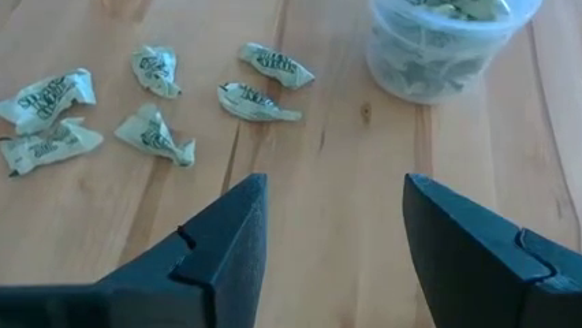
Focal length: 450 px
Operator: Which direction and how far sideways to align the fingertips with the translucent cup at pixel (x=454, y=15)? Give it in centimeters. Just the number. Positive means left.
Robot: -7.6
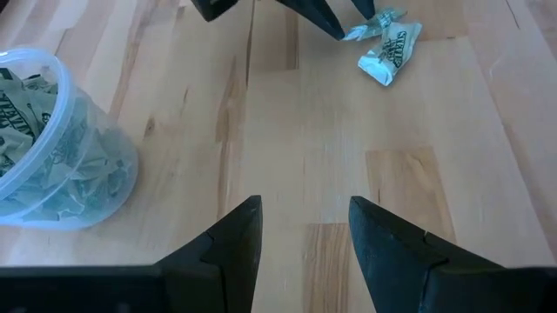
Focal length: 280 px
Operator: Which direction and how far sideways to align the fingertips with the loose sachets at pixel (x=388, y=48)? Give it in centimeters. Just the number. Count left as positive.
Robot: -7.2
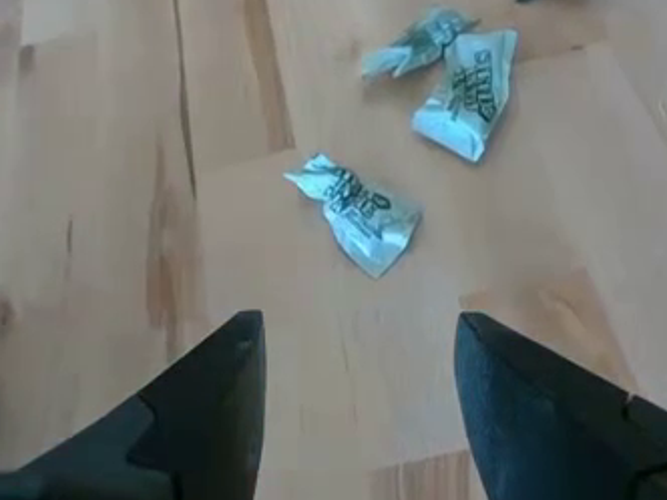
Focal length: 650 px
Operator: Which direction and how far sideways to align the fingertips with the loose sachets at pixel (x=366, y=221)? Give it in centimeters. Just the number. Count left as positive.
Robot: -1.2
